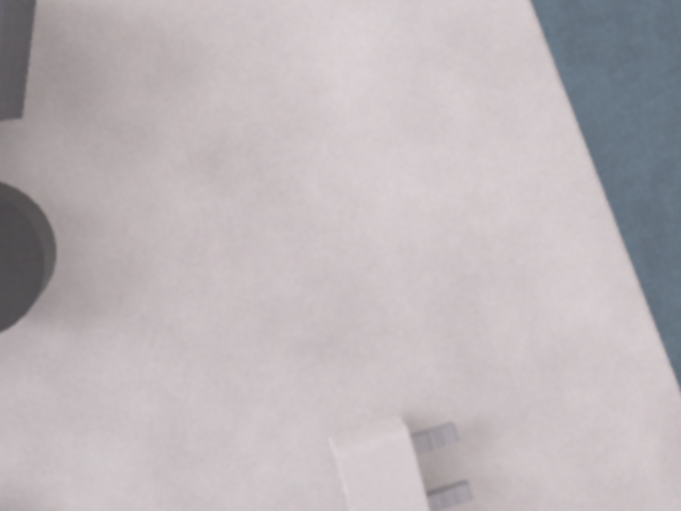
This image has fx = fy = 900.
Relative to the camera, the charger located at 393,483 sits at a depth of 300 millimetres.
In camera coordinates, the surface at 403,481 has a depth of 301 millimetres.
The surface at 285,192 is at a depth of 296 millimetres.
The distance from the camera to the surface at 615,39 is 1221 millimetres.
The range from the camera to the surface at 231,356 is 303 millimetres.
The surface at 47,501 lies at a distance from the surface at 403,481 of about 118 millimetres.
